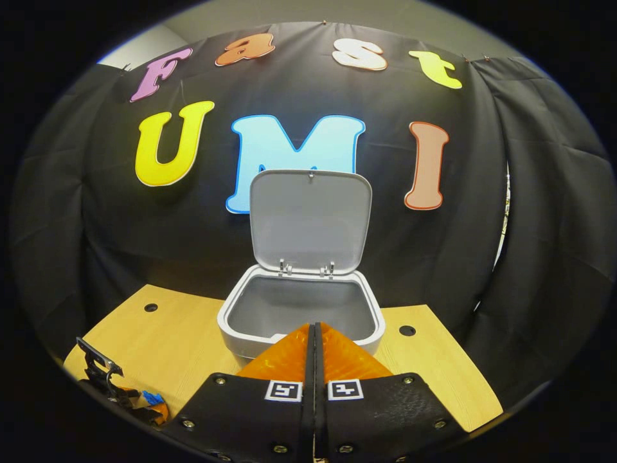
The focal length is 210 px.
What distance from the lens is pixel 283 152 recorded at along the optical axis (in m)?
0.47

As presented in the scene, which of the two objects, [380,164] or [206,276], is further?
[206,276]

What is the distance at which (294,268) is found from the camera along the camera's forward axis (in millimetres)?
357

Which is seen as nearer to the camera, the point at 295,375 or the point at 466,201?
the point at 295,375

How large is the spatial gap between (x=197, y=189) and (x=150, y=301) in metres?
0.48

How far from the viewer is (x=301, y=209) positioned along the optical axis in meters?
0.31

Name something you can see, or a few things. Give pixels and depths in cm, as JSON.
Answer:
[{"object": "garbage bin", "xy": [299, 308], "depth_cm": 38.1}]

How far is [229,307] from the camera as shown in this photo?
0.780 feet

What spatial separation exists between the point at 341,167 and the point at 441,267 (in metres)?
0.49

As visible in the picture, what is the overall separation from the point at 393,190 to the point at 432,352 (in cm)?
52.3

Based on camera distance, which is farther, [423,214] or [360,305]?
[423,214]

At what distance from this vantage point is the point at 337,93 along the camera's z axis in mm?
434

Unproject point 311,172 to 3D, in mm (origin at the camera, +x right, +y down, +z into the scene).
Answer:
(4, -98, 285)

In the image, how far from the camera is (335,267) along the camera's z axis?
35.3cm

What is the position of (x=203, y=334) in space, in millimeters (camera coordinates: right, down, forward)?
(-294, 318, 444)

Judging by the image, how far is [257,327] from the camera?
13.52 inches

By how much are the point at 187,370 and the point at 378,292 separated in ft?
2.00

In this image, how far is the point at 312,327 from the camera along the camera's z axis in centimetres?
13.2
